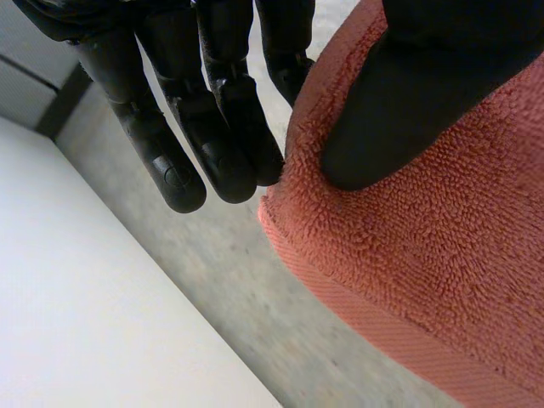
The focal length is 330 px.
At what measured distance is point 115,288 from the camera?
1.859ft

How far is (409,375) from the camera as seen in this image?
18.61 inches

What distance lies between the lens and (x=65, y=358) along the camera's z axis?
15.10 inches

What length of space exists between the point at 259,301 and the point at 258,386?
5.54 inches

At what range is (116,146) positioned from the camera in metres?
0.983

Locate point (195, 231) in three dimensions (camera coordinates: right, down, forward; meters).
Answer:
(-0.174, 0.055, 0.746)

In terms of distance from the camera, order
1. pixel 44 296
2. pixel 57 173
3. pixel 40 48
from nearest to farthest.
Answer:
pixel 44 296 → pixel 57 173 → pixel 40 48

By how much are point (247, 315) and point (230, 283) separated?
0.074 meters

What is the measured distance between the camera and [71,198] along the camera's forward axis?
803 millimetres

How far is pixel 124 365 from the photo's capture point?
426mm

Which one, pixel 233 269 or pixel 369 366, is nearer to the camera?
pixel 369 366

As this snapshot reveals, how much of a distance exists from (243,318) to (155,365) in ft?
0.655

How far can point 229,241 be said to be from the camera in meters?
0.692

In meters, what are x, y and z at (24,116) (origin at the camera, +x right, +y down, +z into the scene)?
(-0.829, -0.301, 1.102)

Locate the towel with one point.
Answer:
[443,281]

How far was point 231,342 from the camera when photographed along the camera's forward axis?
0.618 m

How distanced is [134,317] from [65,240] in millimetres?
219

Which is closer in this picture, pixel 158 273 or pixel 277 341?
pixel 277 341
